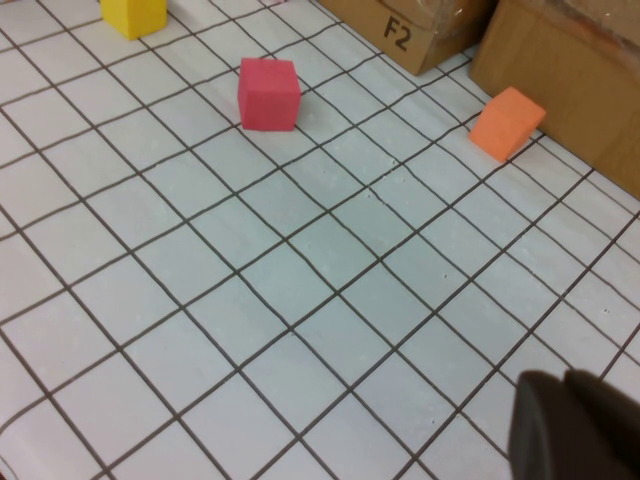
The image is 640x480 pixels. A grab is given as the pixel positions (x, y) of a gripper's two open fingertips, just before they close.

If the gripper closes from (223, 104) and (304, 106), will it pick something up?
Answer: Yes

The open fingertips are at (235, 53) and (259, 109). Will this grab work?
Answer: No

